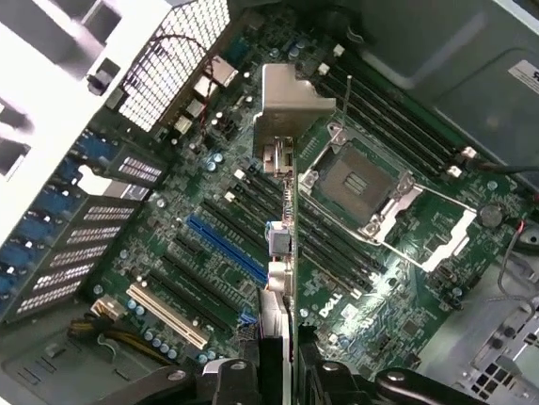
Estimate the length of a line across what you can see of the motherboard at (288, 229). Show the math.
Physical size ≈ 29.5 cm
Opposite edges: (172, 142), (430, 336)
Apparent size = sqrt((430 - 172)^2 + (336 - 142)^2) = 323 px
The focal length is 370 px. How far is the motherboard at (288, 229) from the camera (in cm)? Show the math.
Depth = focal length * physical size / apparent size = 370 * 29.5 / 323 = 33.8 cm
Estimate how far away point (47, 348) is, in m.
0.26
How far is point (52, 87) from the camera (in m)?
0.35
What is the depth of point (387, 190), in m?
0.33
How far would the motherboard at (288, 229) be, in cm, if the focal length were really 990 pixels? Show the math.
Depth = focal length * physical size / apparent size = 990 * 29.5 / 323 = 90.4 cm
